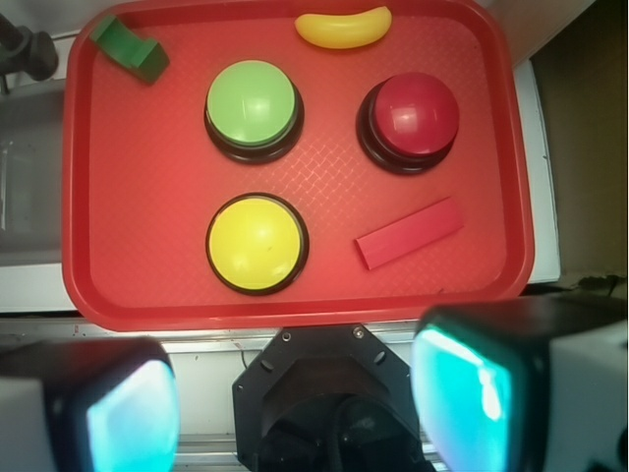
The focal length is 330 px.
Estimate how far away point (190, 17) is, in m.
0.285
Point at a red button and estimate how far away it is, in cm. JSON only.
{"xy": [411, 116], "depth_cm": 24.9}
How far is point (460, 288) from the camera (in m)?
0.283
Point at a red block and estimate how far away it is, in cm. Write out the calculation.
Location: (409, 233)
Endpoints: (362, 256), (460, 210)
Span in the image = sqrt((460 - 362)**2 + (256 - 210)**2) = 108 px
Physical span ~ 9.5 cm
Depth = focal length * physical span / span in the image = 330 * 9.5 / 108 = 29.0 cm
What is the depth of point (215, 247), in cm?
24.8
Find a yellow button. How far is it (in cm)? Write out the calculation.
Location: (257, 244)
Endpoints: (208, 242), (301, 242)
Span in the image = 301 - 208 = 93 px
Physical span ~ 7.1 cm
Depth = focal length * physical span / span in the image = 330 * 7.1 / 93 = 25.2 cm
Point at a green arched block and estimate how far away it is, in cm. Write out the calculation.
Location: (130, 47)
Endpoints: (98, 26), (163, 70)
Span in the image = sqrt((163 - 98)**2 + (70 - 26)**2) = 78 px
Physical span ~ 6.8 cm
Depth = focal length * physical span / span in the image = 330 * 6.8 / 78 = 28.8 cm
